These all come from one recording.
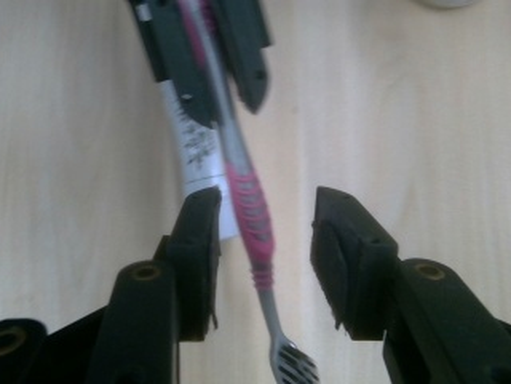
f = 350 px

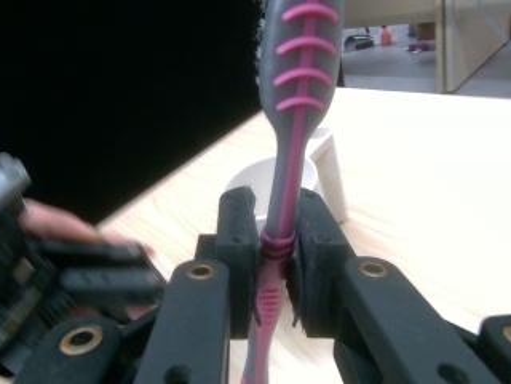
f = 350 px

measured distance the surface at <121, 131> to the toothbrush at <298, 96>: 65.9 cm
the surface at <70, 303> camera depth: 16.0 cm
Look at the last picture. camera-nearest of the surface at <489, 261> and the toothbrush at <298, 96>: the toothbrush at <298, 96>
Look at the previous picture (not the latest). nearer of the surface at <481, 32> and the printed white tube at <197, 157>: the printed white tube at <197, 157>
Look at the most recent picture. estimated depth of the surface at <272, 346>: 25.9 cm
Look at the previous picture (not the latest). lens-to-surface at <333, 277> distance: 8.8 cm
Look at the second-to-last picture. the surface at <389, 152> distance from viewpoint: 21.3 cm
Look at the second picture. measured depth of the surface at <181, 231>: 40.3 cm
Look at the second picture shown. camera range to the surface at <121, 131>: 66.7 cm
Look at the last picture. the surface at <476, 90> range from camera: 159.5 cm
